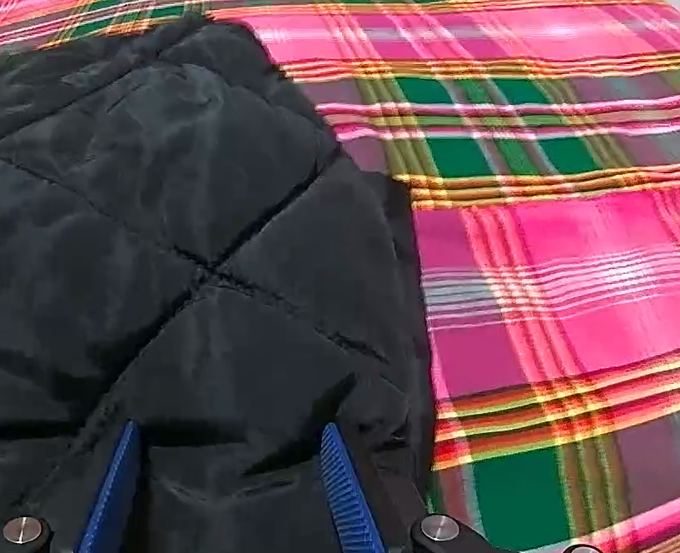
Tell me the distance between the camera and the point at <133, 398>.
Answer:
11.1 cm.
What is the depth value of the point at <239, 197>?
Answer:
14.0 cm.
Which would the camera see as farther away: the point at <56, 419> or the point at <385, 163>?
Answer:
The point at <385, 163>.
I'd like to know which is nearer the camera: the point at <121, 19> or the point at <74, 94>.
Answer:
The point at <74, 94>.
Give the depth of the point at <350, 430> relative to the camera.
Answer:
10.8 cm.
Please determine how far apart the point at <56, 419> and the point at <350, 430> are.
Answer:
7.0 cm.
